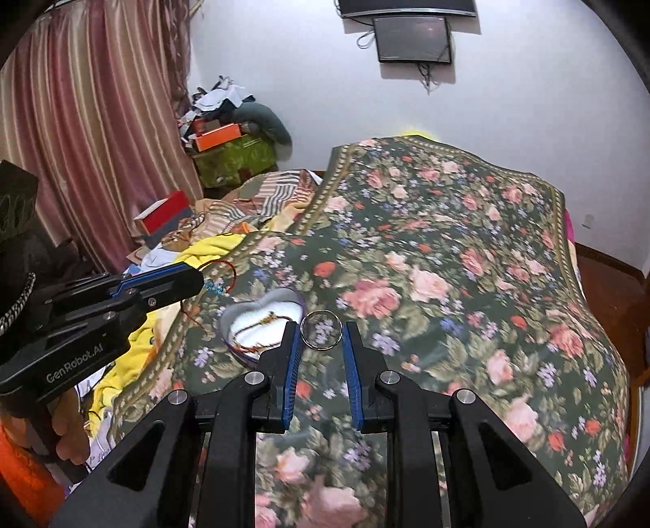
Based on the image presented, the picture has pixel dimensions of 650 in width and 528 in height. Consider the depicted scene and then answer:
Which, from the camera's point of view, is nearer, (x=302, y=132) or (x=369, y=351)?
(x=369, y=351)

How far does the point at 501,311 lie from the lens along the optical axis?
0.751 feet

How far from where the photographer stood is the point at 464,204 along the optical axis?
1.691ft

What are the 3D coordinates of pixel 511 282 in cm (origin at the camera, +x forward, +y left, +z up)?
(34.0, -33.9, -2.3)

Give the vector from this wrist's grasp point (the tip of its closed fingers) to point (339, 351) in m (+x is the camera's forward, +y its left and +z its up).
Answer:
(0.123, -0.022, -0.050)

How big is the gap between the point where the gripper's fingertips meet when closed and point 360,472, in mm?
147

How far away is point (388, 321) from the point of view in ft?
0.817

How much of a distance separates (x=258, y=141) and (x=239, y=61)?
0.691 m

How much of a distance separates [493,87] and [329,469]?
1536mm

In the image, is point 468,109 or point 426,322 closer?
point 426,322

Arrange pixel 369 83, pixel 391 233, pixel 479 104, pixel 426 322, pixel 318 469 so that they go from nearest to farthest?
1. pixel 318 469
2. pixel 426 322
3. pixel 391 233
4. pixel 479 104
5. pixel 369 83

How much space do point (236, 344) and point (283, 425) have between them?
0.199 meters

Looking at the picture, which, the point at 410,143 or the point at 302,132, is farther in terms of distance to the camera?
the point at 302,132

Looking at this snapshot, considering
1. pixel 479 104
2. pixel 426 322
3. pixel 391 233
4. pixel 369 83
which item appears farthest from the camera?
pixel 369 83

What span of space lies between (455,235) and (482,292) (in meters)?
0.134

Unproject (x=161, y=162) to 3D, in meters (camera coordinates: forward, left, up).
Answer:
(1.395, 1.088, 0.744)

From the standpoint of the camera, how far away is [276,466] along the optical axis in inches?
6.69

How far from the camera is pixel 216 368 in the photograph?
0.250m

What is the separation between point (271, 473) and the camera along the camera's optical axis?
0.164 meters

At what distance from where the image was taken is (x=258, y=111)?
52.34 inches

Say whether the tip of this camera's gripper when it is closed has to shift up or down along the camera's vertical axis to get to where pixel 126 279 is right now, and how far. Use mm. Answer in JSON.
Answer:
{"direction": "up", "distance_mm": 29}

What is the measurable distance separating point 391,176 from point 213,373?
605 millimetres

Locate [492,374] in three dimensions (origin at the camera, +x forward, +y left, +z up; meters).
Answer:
(0.187, -0.173, -0.104)

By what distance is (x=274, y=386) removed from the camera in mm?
74

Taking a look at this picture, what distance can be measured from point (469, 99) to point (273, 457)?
152.4 cm

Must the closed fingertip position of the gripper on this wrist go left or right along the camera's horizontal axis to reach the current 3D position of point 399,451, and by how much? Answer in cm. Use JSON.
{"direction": "right", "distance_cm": 1.9}

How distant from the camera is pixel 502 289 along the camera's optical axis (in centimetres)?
30.7
